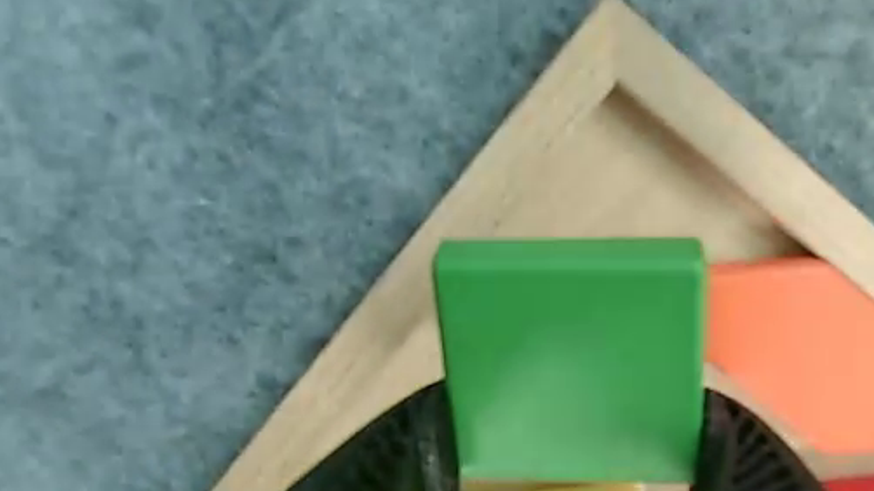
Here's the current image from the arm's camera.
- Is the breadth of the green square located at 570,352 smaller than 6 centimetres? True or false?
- True
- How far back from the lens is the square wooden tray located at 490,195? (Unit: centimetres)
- 12.5 centimetres
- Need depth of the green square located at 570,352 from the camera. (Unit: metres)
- 0.106 metres
